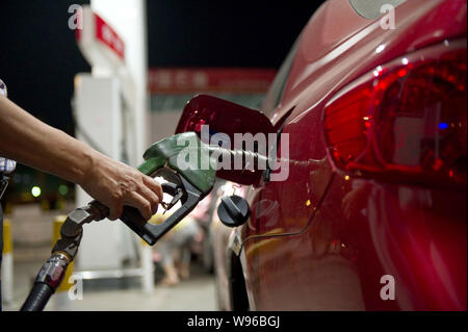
In the real world, how wide is the black fuel cap seen at column 233, row 210? Answer in a sentence. The width across the black fuel cap seen at column 233, row 210 works out to 0.06 m.
Looking at this photo, what's the depth of the black fuel cap seen at column 233, row 210? Answer in a sentence. The depth of the black fuel cap seen at column 233, row 210 is 1.48 m.
